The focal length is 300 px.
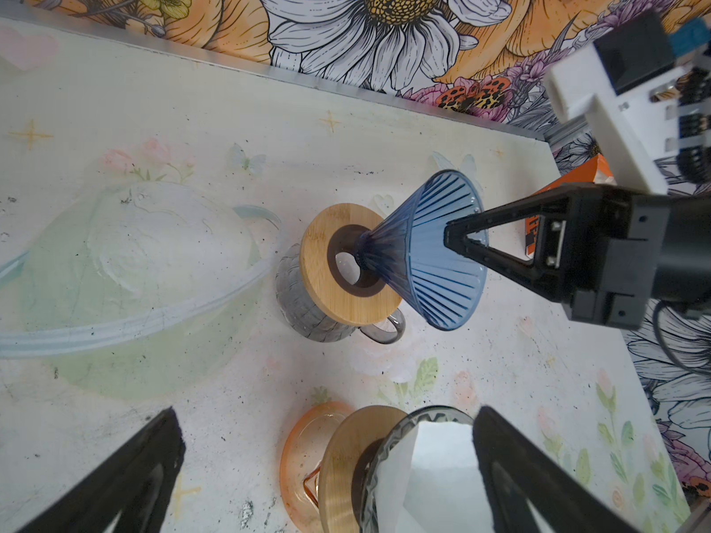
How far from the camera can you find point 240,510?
0.841 feet

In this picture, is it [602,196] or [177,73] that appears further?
[177,73]

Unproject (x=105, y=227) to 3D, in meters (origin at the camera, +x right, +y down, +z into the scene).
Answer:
(-0.234, -0.034, 0.258)

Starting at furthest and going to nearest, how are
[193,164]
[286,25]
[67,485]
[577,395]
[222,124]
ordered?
[577,395] > [286,25] > [222,124] > [193,164] > [67,485]

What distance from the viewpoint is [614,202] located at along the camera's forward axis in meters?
0.169

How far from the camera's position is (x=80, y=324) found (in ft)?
0.763

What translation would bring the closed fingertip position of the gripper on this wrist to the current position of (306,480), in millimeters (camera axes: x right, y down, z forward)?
(-26, 93, 118)

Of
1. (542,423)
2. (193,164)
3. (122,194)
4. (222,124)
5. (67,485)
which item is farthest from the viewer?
(542,423)

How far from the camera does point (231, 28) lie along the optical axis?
0.365 meters

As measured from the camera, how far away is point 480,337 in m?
0.454

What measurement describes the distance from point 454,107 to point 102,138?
1.952 feet

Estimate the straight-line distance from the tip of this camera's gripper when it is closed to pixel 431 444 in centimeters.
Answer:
9.3

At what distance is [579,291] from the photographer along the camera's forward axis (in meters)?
0.175

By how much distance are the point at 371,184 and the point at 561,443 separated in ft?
1.475

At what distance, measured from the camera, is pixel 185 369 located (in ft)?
0.859

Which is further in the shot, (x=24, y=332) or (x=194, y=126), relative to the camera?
(x=194, y=126)

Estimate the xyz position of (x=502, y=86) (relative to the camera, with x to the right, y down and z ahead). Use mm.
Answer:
(278, -322, 590)

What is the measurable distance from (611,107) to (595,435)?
537 millimetres

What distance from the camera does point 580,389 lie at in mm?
535

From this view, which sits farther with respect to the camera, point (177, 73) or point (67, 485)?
point (177, 73)

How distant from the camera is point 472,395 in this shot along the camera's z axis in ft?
1.368

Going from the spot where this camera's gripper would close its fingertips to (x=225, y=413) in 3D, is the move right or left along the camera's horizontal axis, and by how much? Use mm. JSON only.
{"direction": "left", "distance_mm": 110}

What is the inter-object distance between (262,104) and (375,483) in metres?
0.399

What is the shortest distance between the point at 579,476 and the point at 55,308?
0.669 meters

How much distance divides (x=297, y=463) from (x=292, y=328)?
0.118m

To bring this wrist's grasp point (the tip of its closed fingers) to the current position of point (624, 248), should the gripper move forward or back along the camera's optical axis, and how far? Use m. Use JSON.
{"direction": "forward", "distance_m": 0.065}

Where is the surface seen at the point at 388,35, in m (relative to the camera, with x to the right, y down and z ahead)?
(0.046, -0.313, 0.430)
